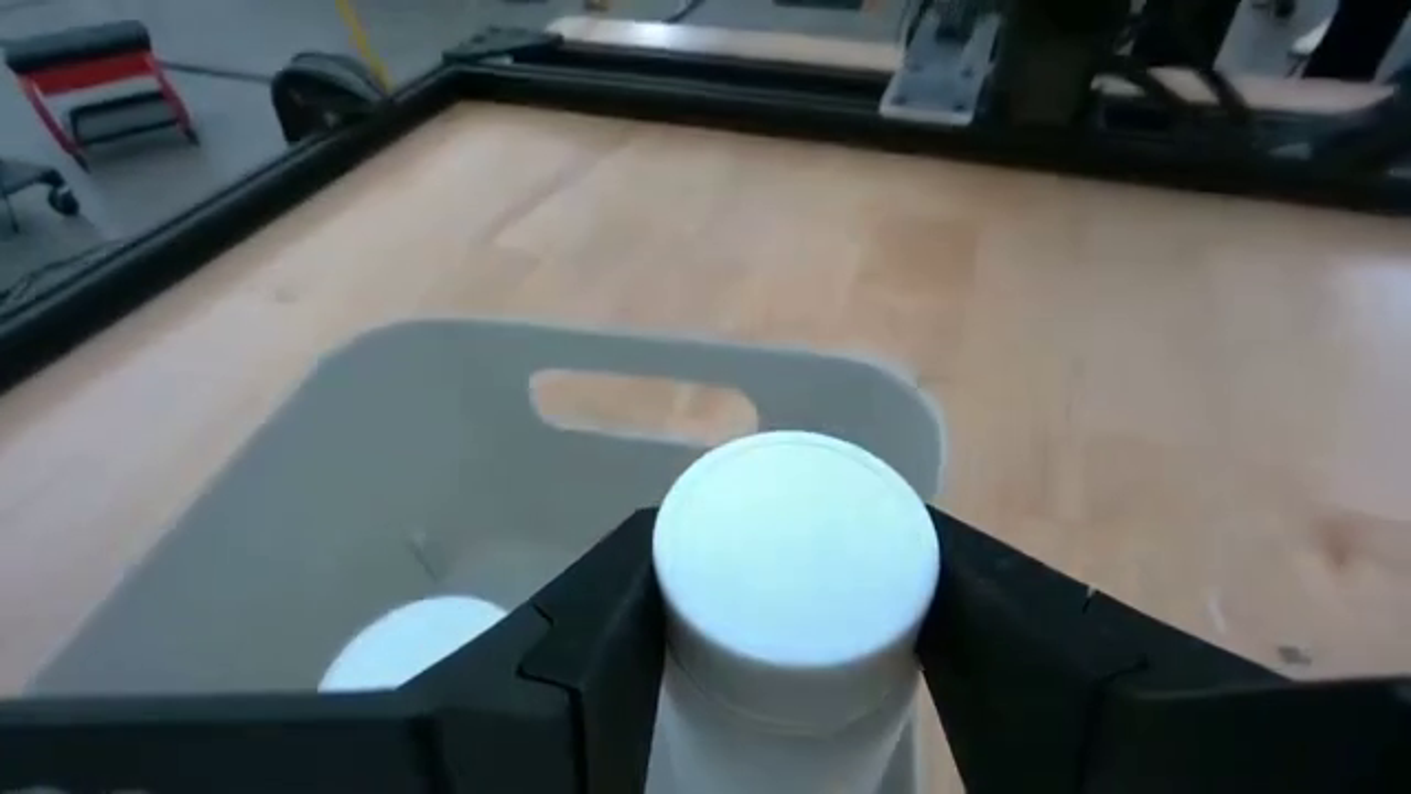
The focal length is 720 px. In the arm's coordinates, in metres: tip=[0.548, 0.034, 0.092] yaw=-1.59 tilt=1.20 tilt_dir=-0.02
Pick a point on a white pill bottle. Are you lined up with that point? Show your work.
White pill bottle: at (796, 550)
Spot straight below the gripper: (777, 529)
Error right in the image ~ 0.000 m
Error up in the image ~ -0.018 m
Image right, in the arm's axes = (cos(yaw), sin(yaw)) = (cos(-1.59), sin(-1.59)) = (-0.019, -1.000)
Image up, in the arm's axes = (-sin(yaw), cos(yaw)) = (1.000, -0.019)
Move = error right * image right + error up * image up = 0.000 * (-0.019, -1.000) + (-0.018) * (1.000, -0.019) = (-0.018, 0.000) m
Target = tip + move = (0.548, 0.034) + (-0.018, 0.000) = (0.530, 0.034) m
Distance to move = sqrt((-0.018)**2 + 0.000**2) = 0.018 m
Lined up (within 0.02 m)? 0.018 < 0.02, so yes
